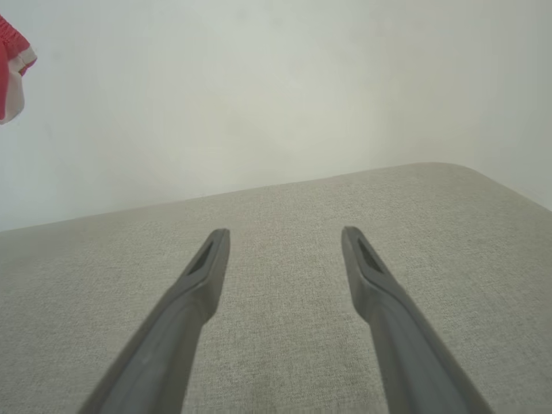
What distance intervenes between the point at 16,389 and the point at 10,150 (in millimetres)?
574

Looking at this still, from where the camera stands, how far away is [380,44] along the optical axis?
51.4 cm

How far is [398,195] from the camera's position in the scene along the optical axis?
0.363 meters

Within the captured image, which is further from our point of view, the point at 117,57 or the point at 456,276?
the point at 117,57

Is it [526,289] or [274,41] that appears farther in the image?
[274,41]

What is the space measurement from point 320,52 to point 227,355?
515mm

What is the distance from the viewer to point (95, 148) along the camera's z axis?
59.4cm

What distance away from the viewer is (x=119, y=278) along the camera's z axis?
29.1cm

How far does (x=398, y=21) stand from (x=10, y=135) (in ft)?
2.490

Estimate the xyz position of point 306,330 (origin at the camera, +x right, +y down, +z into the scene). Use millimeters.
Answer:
(23, 92, 203)

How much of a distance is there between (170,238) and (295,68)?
1.252 feet

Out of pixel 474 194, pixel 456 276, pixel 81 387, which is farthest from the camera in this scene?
pixel 474 194

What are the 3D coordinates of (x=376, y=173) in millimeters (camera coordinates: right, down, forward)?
(165, -54, 457)

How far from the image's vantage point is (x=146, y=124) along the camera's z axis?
1.886 ft

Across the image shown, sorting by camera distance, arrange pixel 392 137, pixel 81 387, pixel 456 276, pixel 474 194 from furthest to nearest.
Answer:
pixel 392 137 > pixel 474 194 > pixel 456 276 > pixel 81 387

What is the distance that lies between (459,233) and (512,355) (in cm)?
13.5

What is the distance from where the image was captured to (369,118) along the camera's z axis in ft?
1.856

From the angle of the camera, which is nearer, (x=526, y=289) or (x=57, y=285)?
(x=526, y=289)

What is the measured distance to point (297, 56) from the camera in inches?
20.68

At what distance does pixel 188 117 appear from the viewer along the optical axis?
570mm

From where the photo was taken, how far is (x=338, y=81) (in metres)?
0.541

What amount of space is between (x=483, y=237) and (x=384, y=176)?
0.194m

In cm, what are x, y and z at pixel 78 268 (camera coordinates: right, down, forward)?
(-21.6, 6.8, 31.8)
